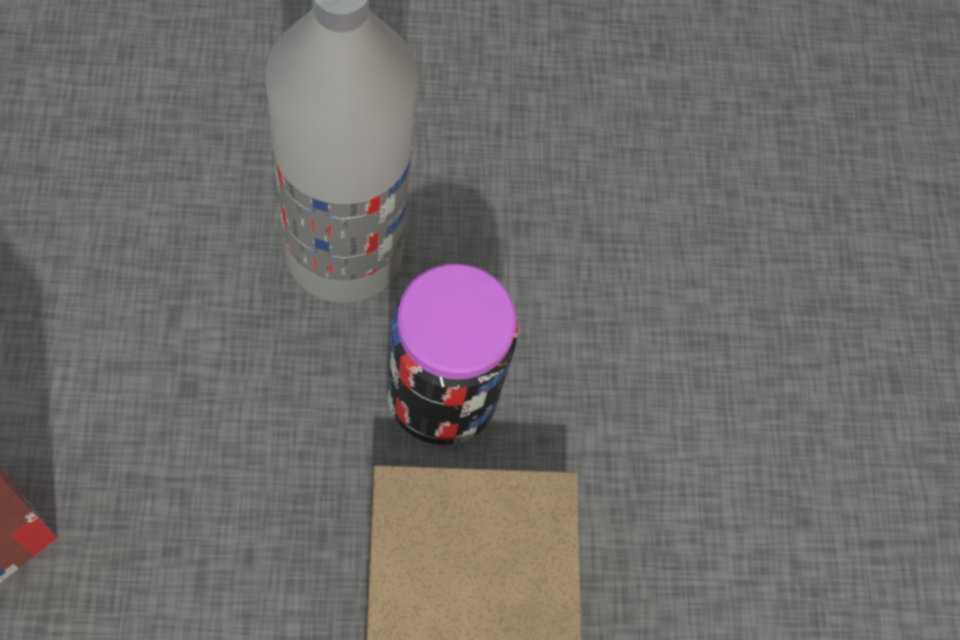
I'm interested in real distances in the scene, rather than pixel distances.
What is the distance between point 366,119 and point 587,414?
0.306m

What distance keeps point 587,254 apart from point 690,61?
0.202 metres

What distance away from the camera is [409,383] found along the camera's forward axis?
81.3 centimetres

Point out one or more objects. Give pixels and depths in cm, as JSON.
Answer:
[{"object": "bottle", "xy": [342, 147], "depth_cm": 73.4}]

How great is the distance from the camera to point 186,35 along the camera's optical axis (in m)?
1.015

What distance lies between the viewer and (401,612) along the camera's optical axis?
793 millimetres

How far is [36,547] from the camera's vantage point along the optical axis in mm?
838

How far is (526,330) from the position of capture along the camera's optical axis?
3.098 ft

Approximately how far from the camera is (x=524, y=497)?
82.9cm

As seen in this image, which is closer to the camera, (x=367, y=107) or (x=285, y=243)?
(x=367, y=107)

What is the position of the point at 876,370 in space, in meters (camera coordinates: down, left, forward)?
(0.038, -0.297, 0.958)

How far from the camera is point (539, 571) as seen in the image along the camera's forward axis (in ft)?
2.660

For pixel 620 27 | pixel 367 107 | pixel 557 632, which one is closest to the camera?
pixel 367 107

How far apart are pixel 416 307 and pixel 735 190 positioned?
341mm

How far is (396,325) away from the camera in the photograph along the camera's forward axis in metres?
0.798

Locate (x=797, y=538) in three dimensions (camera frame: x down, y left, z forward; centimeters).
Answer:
(15.4, -22.4, 90.2)

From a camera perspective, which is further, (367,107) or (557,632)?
(557,632)
